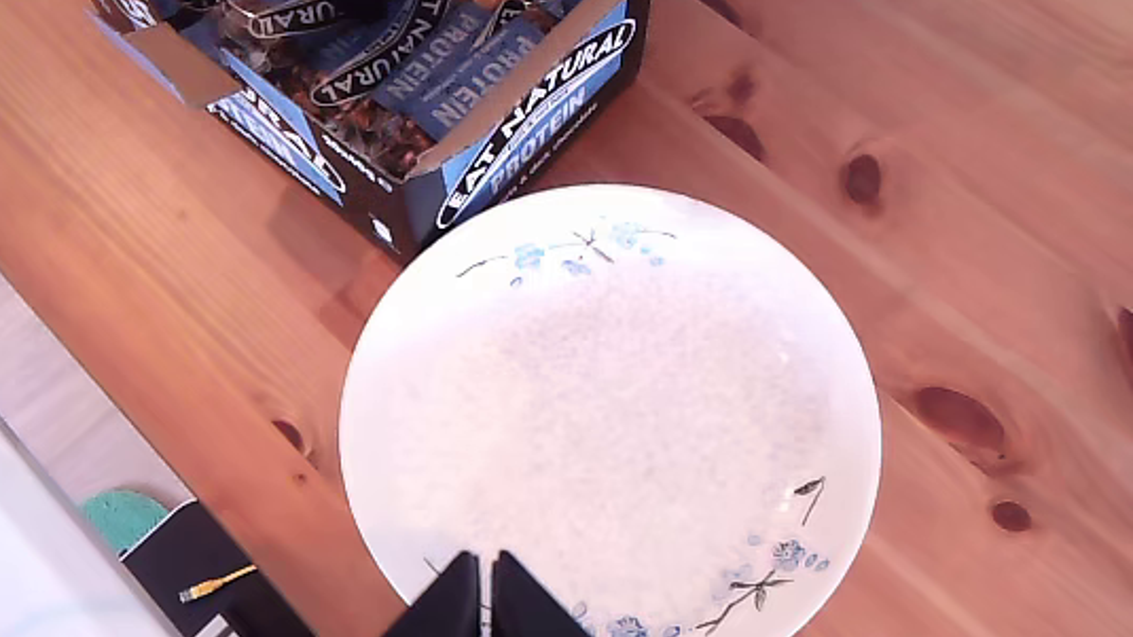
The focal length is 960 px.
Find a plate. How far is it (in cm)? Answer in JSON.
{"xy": [608, 386], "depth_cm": 38.3}
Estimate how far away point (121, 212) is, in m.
0.440
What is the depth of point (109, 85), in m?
0.465
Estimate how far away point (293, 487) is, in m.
0.390
